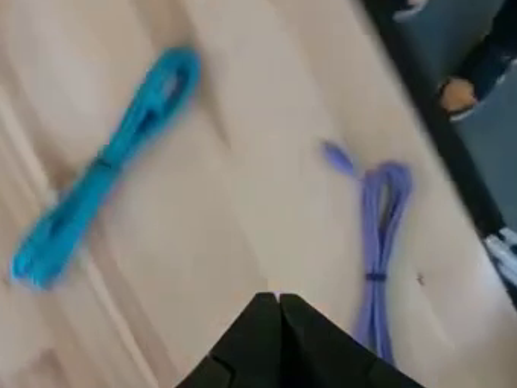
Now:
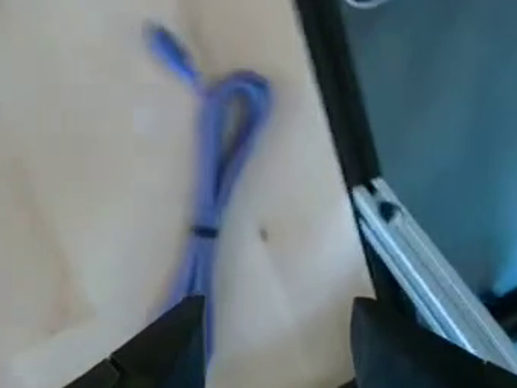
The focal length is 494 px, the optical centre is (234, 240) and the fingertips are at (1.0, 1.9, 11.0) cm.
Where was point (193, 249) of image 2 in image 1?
[370, 291]
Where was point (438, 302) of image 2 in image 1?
out of view
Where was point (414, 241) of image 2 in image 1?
out of view
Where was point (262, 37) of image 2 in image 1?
[396, 138]
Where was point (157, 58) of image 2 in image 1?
[327, 163]
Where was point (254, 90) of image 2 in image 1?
[398, 172]
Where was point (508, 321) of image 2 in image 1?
out of view
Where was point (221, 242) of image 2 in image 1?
[389, 286]
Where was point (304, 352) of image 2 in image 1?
[473, 376]
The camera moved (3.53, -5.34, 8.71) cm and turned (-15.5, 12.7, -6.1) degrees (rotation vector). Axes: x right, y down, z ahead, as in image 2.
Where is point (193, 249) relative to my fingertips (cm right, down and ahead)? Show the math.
Same point in image 1: (370, 291)
Lens distortion: small
Corrected for the turn = (370, 291) rotated by (15.5, -12.7, 6.1) degrees = (258, 165)
Shift in y = 165 - 249 = -84 px
Pixels from centre = 165 - 240 = -75 px
Depth = (focal length · move down - pixels from centre · move ahead) / shift = (494 · (-5.34) - (-75) · 8.71) / (-84) = (-2637.96 - (-653.25)) / (-84) = -1984.71 / (-84) = 23.6 cm
Right of the camera = (x - centre x) · depth / focal length = (193 - 234) · 23.6 / 494 = -2.0 cm
Down from the camera = (y - centre y) · depth / focal length = (249 - 240) · 23.6 / 494 = 0.4 cm
From the fingertips = (right, down, depth) - fingertips = (-2.0, 0.4, 23.6) - (1.0, 1.9, 11.0) = (-3.0, -1.5, 12.6) cm
If I closed now, would that point be between the fingertips? no
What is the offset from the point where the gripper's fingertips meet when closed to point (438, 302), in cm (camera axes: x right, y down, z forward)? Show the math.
Same point in image 1: out of view, so can't triangulate
Estimated depth ≈ 24.2 cm
Right of the camera = (x - centre x) · depth / focal length = (438 - 234) · 24.2 / 494 = 10.0 cm
Down from the camera = (y - centre y) · depth / focal length = (302 - 240) · 24.2 / 494 = 3.0 cm
From the fingertips = (right, down, depth) - fingertips = (10.0, 3.0, 24.2) - (1.0, 1.9, 11.0) = (9.0, 1.1, 13.2) cm
If I closed now, would that point be between the fingertips? no
